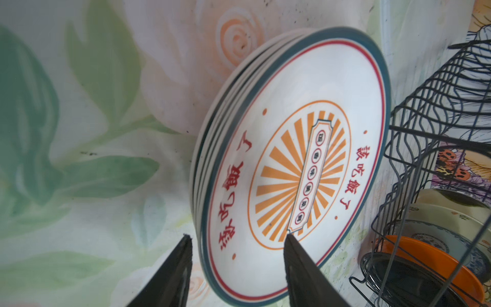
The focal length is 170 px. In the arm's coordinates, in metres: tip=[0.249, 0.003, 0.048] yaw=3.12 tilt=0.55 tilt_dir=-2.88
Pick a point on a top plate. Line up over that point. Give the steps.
Top plate: pixel (292, 164)
Where the gripper would land: (233, 240)
Error right in the image ≈ 0.049 m
Error up in the image ≈ 0.031 m
Image right, in the arm's axes = (cos(yaw), sin(yaw)) = (cos(3.12), sin(3.12)) = (-1.000, 0.022)
Image up, in the arm's axes = (-sin(yaw), cos(yaw)) = (-0.022, -1.000)
Move = error right * image right + error up * image up = 0.049 * (-1.000, 0.022) + 0.031 * (-0.022, -1.000) = (-0.050, -0.030) m
New position = tip + move = (0.249, 0.003) + (-0.050, -0.030) = (0.199, -0.027) m
Length of the move = sqrt((-0.050)^2 + (-0.030)^2) = 0.058 m
Lined up before the move (within 0.02 m)? 0.058 >= 0.02, so no
